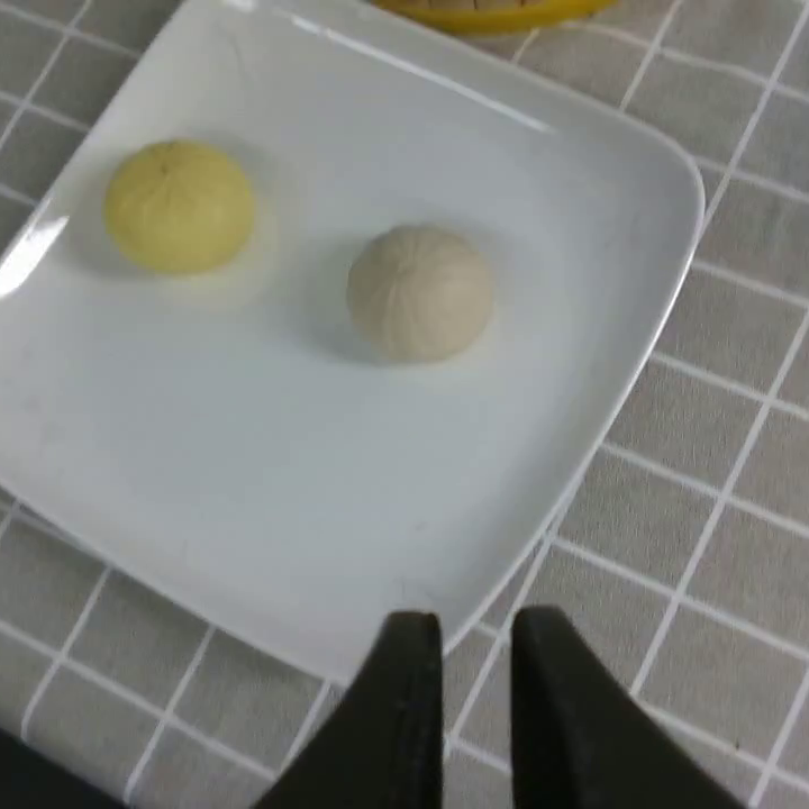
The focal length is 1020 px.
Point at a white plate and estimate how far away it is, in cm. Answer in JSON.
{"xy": [319, 490], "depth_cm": 38.2}
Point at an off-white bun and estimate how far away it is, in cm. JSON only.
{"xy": [419, 279], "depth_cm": 35.2}
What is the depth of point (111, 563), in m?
0.383
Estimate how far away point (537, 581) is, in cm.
37.1
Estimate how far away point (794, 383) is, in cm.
37.3
